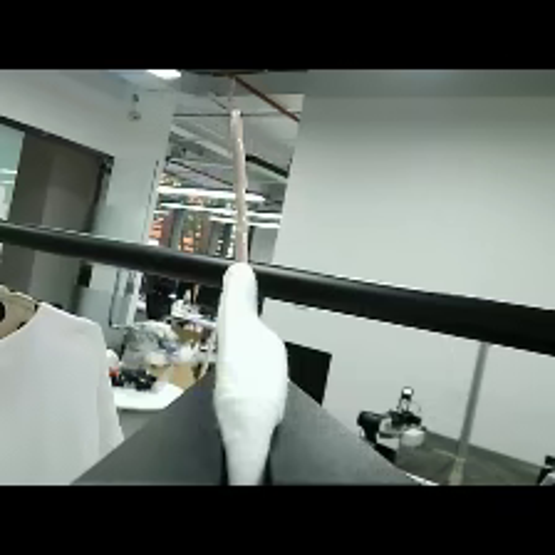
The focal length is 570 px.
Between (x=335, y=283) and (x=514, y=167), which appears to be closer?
(x=335, y=283)

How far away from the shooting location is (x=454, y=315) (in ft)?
1.300

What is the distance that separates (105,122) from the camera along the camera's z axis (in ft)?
16.694

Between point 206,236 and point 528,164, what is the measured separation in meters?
4.208

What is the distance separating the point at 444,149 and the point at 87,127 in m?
3.202

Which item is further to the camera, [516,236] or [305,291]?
[516,236]

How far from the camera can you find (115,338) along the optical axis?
18.141 ft

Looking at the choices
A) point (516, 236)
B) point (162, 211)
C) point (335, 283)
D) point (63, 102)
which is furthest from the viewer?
point (162, 211)

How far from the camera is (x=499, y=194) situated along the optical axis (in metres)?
2.747

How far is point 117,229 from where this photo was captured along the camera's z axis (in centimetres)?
532.8

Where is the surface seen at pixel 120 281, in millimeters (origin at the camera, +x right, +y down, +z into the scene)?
(-1220, -258, 5711)

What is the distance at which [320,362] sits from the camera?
94.03 inches

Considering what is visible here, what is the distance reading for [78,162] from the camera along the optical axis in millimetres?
4959

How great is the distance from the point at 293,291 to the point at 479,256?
2.524 metres

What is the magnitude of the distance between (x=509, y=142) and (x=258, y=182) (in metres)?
3.302

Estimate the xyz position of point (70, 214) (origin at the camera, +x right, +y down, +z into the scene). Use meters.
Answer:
(-1.500, -0.814, 4.991)

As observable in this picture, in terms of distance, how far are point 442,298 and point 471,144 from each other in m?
2.828

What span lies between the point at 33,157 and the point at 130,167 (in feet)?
3.052

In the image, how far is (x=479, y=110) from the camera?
115.24 inches

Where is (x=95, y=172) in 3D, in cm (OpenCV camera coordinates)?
(-131.0, -120.9, 509.7)

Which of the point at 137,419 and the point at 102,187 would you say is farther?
the point at 102,187

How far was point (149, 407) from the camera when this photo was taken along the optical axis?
2.745 m

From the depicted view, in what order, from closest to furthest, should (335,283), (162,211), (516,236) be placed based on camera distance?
(335,283), (516,236), (162,211)
